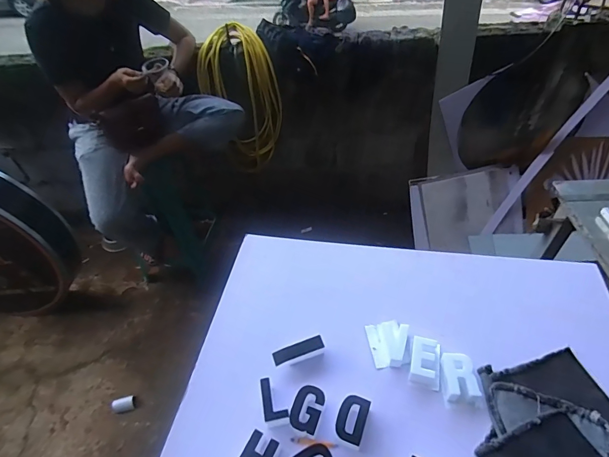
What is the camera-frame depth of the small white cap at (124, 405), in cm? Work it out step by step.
Edge pixels: (111, 408), (135, 401)
True size across the line of sight ≈ 9.6 cm
Size in the image = sqrt((135 - 111)^2 + (408 - 401)^2) = 25 px
Focal length ≈ 370 px
Depth = focal length * true size / size in the image = 370 * 9.6 / 25 = 142.1 cm
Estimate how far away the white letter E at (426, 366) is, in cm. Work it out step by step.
Edge pixels: (429, 338), (424, 386)
True size across the line of sight ≈ 10.1 cm
Size in the image = sqrt((429 - 424)^2 + (386 - 338)^2) = 48 px
Depth = focal length * true size / size in the image = 370 * 10.1 / 48 = 77.9 cm
